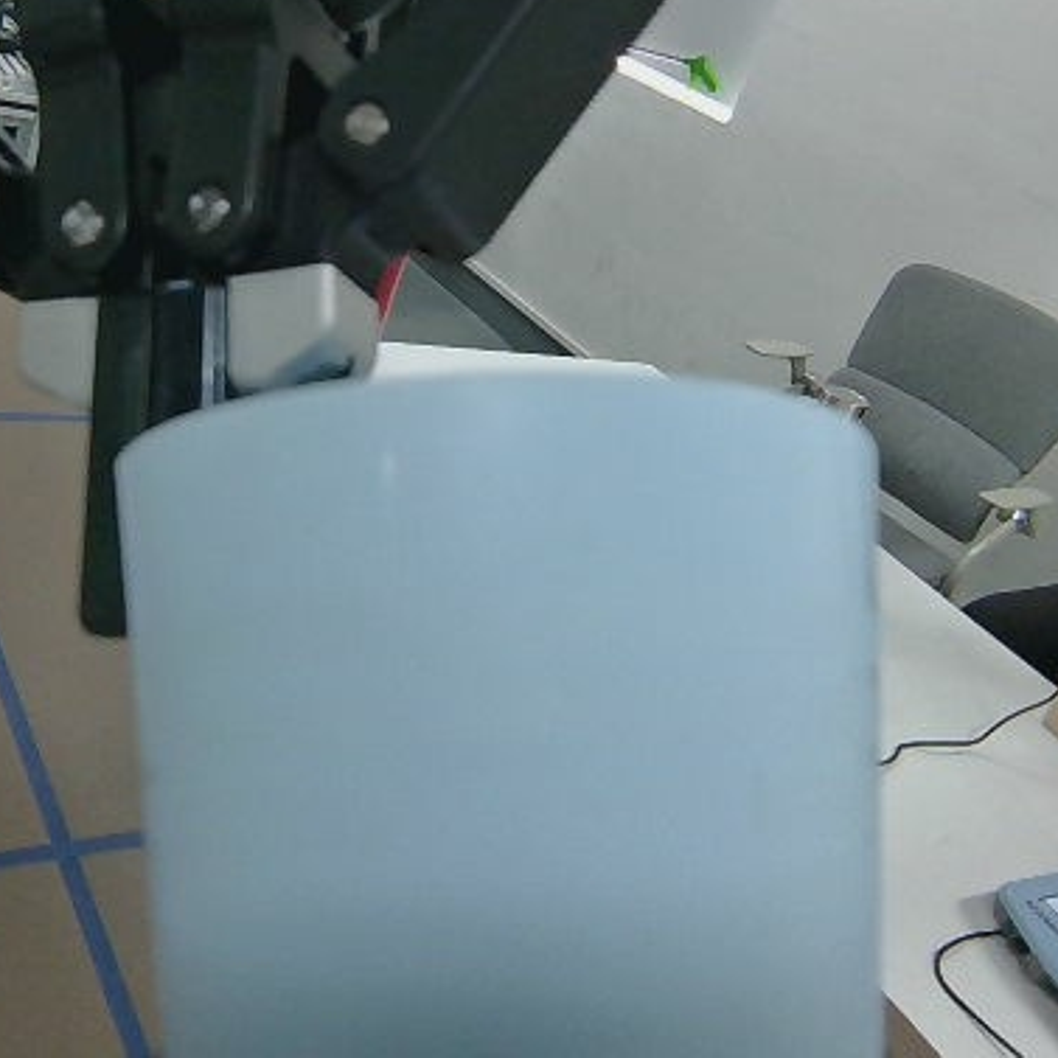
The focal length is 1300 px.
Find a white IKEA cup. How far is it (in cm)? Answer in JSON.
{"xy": [506, 652], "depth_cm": 11.4}
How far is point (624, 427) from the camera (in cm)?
11.7
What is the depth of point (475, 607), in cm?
11.5
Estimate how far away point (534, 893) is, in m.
0.114
